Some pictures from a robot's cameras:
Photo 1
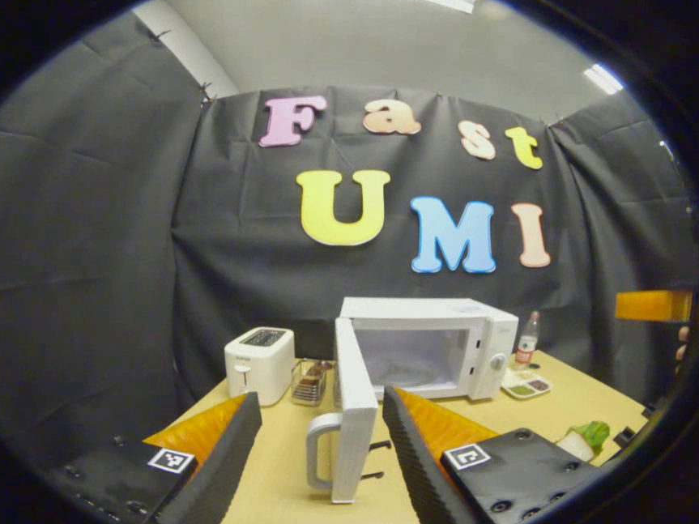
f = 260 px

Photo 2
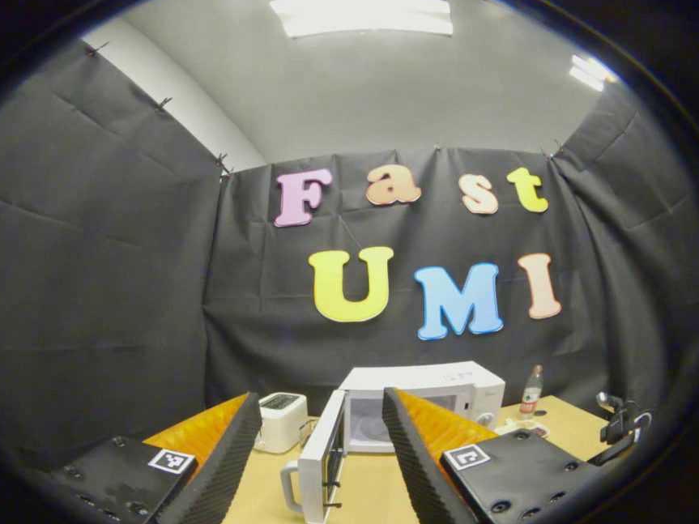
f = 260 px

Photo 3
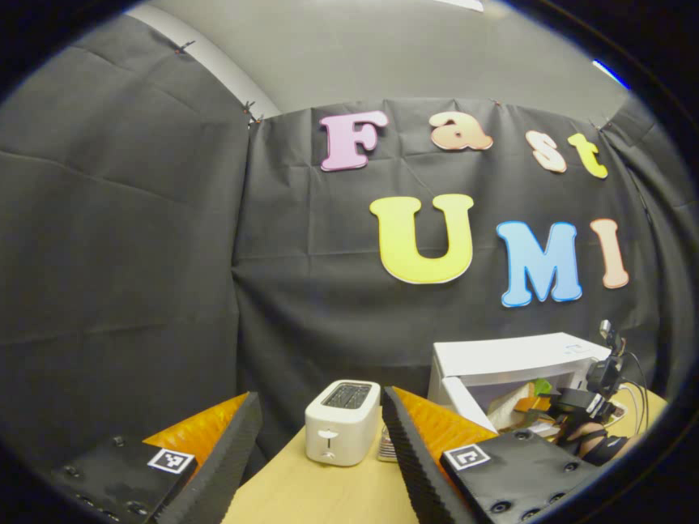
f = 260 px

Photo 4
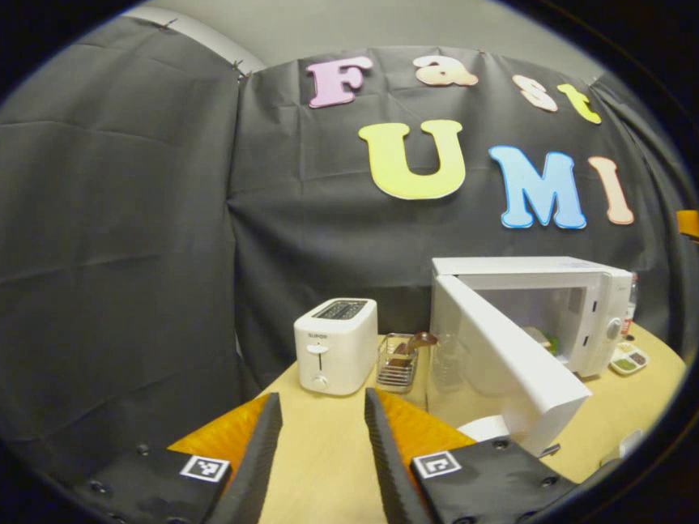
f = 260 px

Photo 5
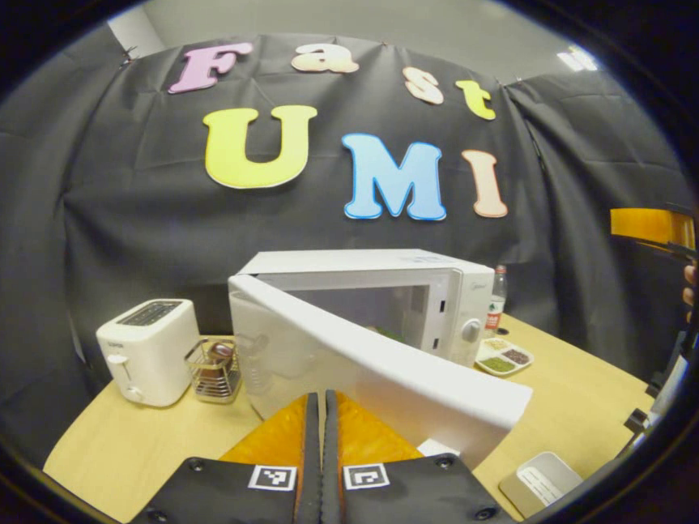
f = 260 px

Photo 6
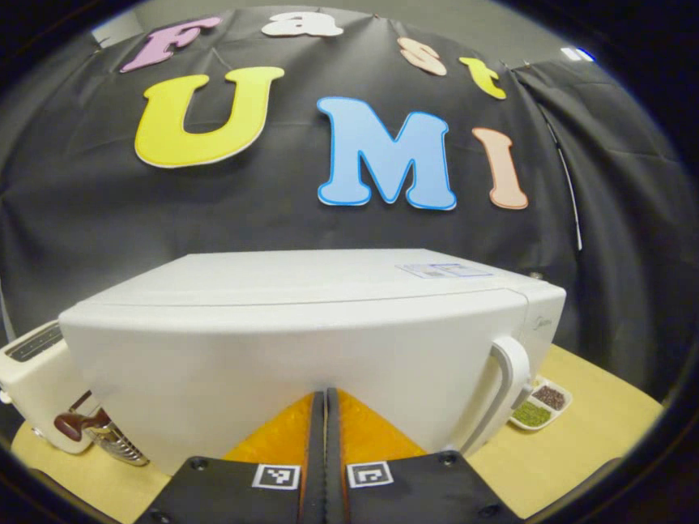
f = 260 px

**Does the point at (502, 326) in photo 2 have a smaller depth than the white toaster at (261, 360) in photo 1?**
no

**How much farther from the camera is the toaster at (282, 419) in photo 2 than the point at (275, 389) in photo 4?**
10.7 cm

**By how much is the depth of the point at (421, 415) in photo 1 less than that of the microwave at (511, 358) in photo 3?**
34.6 cm

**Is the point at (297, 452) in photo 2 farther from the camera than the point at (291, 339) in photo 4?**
no

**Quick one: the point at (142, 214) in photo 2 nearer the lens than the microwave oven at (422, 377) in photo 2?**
no

